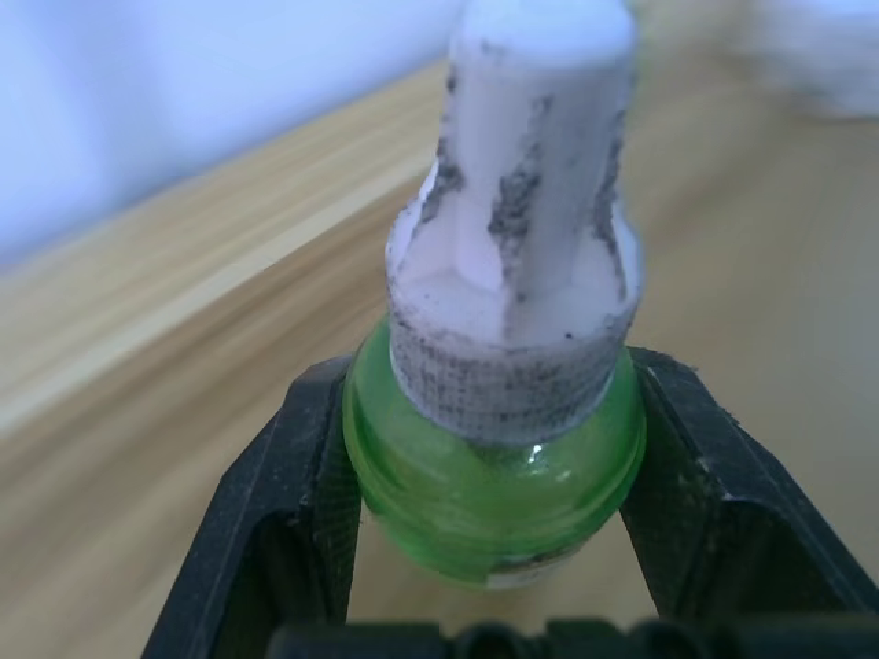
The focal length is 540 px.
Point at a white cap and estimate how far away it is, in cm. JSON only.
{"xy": [514, 335], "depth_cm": 5.3}
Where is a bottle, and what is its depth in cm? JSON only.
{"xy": [492, 415], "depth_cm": 5.8}
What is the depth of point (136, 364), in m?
0.152
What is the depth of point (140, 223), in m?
0.188
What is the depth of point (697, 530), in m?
0.062
